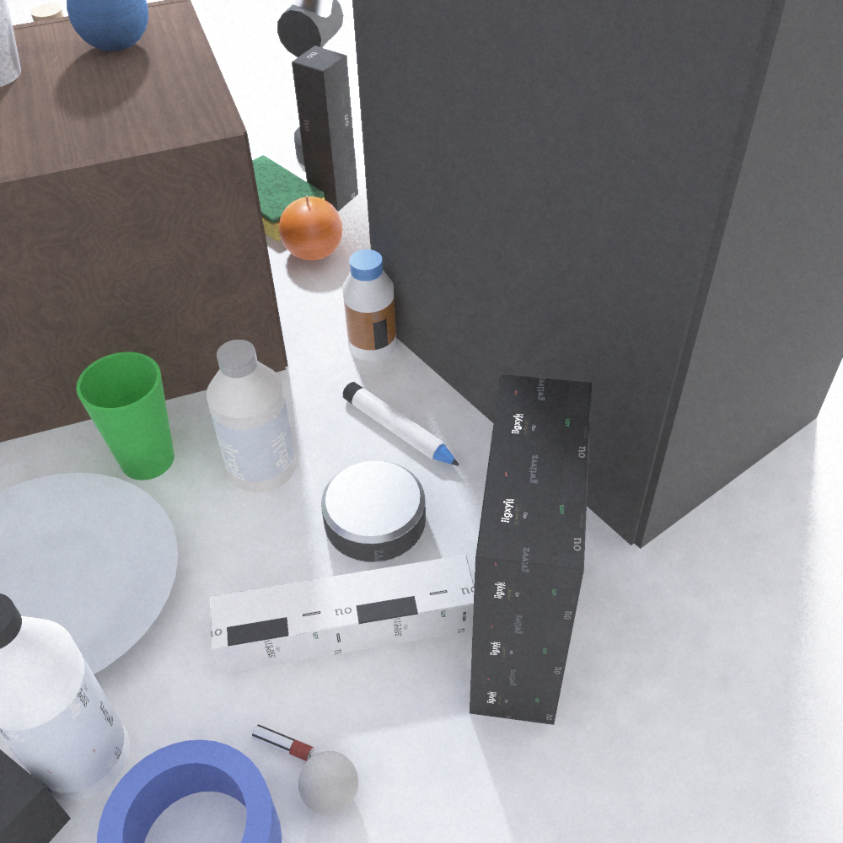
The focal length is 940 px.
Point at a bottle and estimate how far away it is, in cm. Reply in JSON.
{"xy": [369, 308], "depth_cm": 87.4}
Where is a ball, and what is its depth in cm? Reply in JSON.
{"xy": [328, 782], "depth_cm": 60.8}
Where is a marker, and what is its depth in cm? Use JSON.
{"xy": [398, 423], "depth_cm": 84.5}
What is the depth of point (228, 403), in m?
0.74
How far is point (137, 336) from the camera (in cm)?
83.1
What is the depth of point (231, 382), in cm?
74.0
